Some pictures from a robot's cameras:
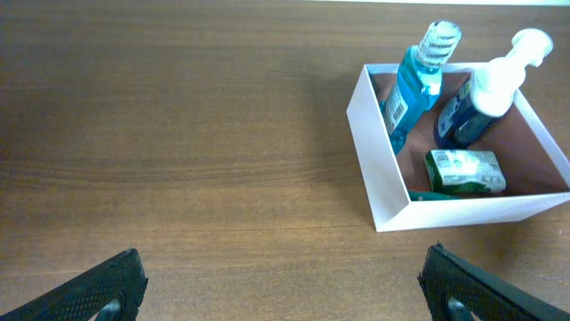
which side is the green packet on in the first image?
Right
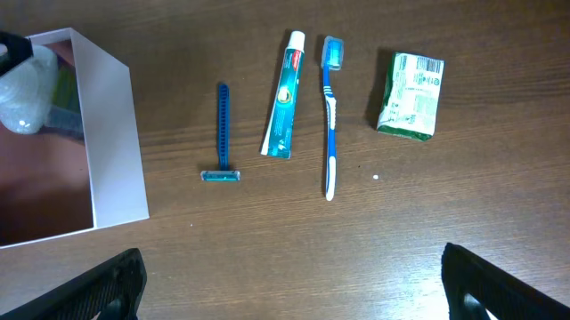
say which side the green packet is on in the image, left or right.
Right
